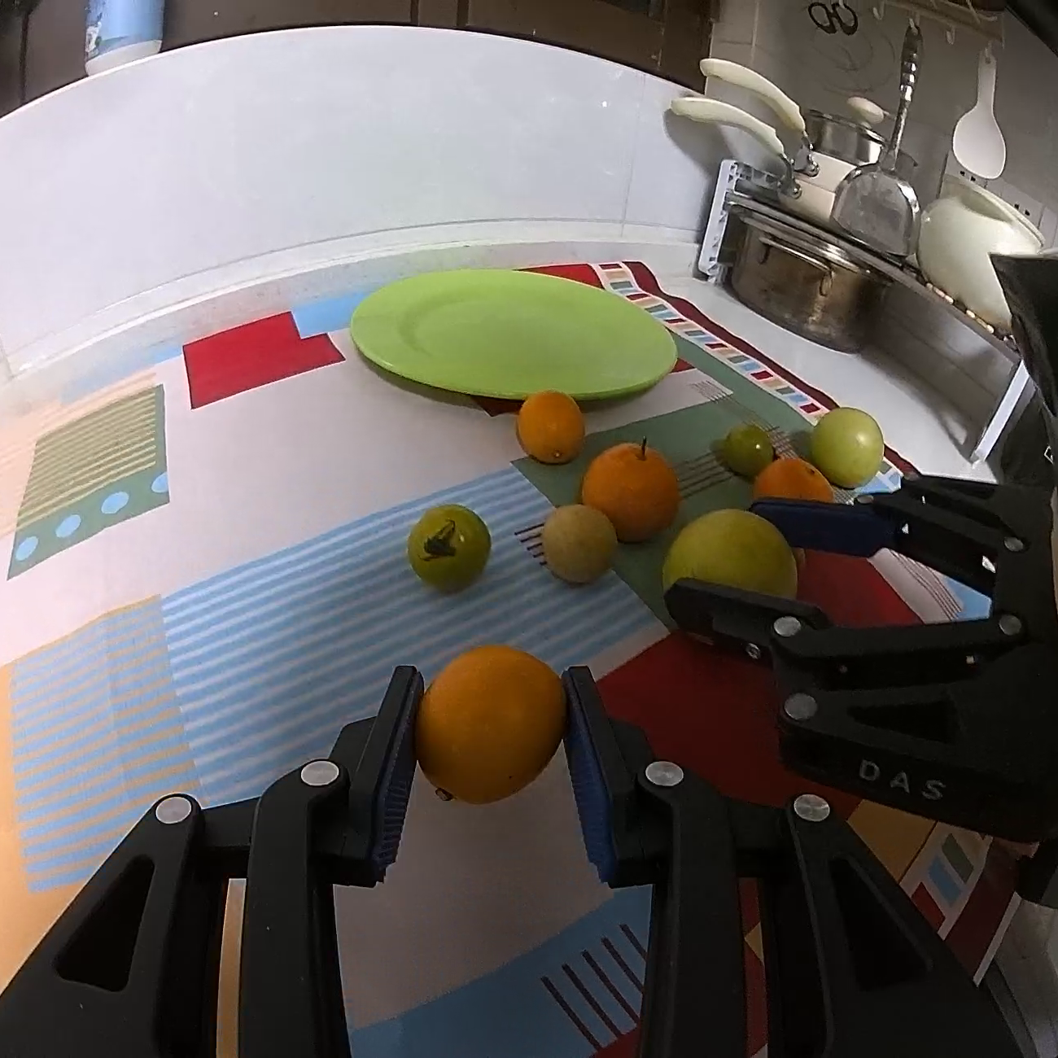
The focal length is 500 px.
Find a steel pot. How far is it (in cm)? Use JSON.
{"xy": [792, 277], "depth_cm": 39.6}
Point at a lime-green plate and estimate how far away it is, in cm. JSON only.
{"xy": [485, 332], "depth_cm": 32.1}
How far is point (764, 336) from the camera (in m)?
0.410
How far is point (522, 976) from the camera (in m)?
0.097
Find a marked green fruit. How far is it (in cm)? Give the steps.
Pixel: (448, 545)
Edges: (425, 582), (473, 511)
Apparent size = sqrt((473 - 425)^2 + (582 - 511)^2) = 86 px
Real size ≈ 2.9 cm
Depth = focal length * real size / apparent size = 500 * 2.9 / 86 = 16.9 cm
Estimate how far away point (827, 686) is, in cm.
9.6
